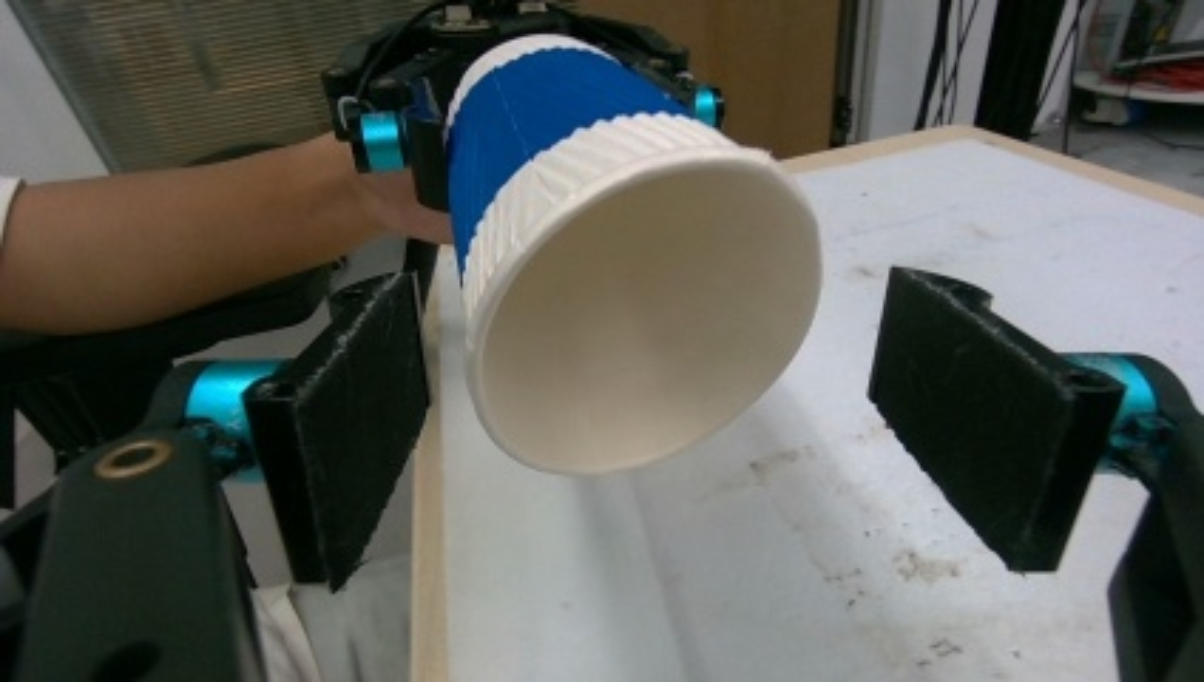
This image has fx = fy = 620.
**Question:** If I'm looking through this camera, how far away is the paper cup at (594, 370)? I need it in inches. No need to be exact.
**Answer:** 5in

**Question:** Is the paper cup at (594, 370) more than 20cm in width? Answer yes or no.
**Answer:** no

